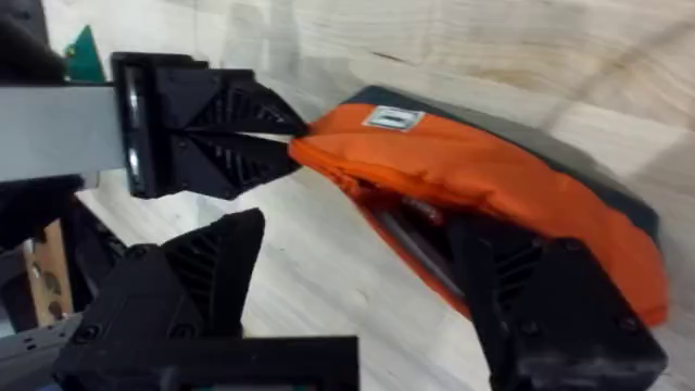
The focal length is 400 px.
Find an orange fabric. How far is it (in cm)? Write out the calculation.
Location: (445, 163)
Edge pixels: (314, 123), (661, 267)
Apparent span = √((661 - 314)² + (267 - 123)²) = 376 px
True span ≈ 21.5 cm
Depth = focal length · true span / apparent span = 400 · 21.5 / 376 = 22.9 cm
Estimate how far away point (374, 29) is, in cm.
29.7
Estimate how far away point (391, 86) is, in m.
0.30
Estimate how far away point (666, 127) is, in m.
0.20
